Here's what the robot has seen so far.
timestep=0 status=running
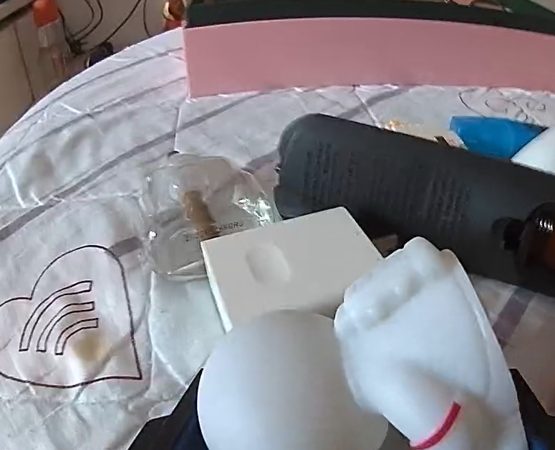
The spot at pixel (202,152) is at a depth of 21.6cm.
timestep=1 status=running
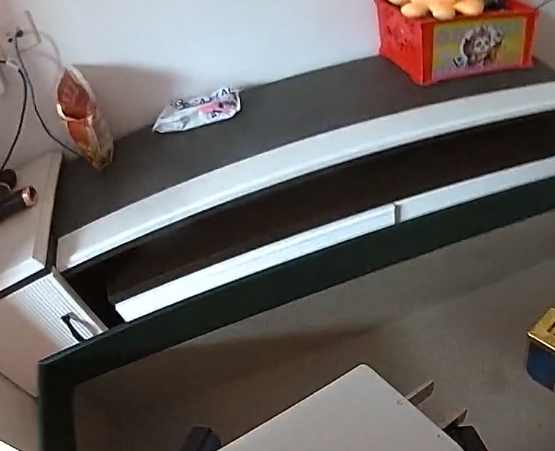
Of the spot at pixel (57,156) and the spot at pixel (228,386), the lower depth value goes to the spot at pixel (228,386).
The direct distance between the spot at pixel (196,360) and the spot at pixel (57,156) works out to 97.2cm.
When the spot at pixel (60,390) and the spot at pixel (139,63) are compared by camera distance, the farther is the spot at pixel (139,63).
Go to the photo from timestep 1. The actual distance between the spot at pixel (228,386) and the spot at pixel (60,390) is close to 6.7cm.
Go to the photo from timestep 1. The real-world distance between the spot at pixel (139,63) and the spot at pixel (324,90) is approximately 41.6cm.
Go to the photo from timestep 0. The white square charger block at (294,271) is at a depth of 12.4cm.
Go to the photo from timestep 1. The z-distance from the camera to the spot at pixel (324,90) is 96.8cm.
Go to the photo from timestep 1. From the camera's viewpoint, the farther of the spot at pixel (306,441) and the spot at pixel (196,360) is the spot at pixel (196,360).
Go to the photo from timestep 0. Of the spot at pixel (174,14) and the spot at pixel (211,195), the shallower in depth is the spot at pixel (211,195).
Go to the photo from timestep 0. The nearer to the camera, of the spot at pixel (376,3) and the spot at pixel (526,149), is the spot at pixel (526,149).
